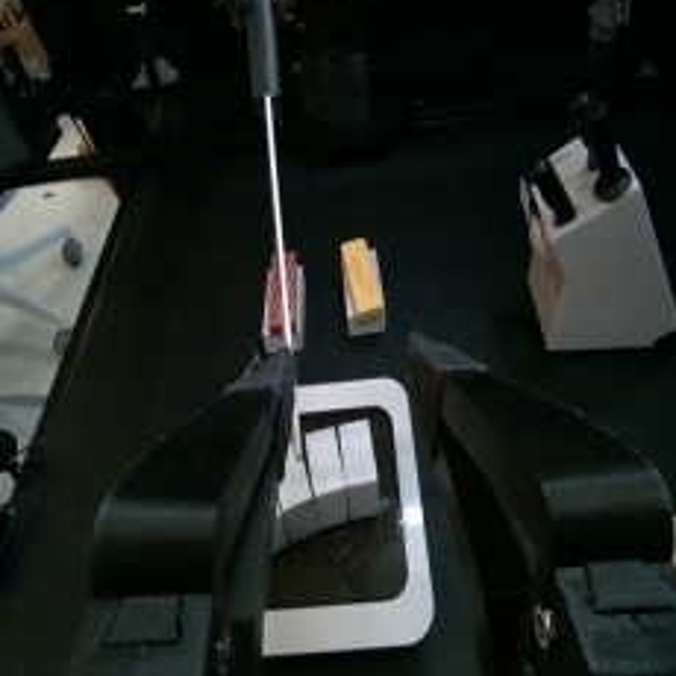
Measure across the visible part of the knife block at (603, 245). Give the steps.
Real size ~ 10.6 cm
Opposite edges: (529, 266), (654, 231)
Size in the image = sqrt((654 - 529)**2 + (266 - 231)**2) = 130 px
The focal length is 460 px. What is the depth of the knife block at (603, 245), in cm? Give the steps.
Distance from the camera = focal length * real size / size in the image = 460 * 10.6 / 130 = 37.5 cm
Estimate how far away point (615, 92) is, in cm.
59.0
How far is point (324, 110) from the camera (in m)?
0.57
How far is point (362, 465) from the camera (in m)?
0.29
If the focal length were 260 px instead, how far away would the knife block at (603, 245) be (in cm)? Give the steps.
Distance from the camera = focal length * real size / size in the image = 260 * 10.6 / 130 = 21.2 cm
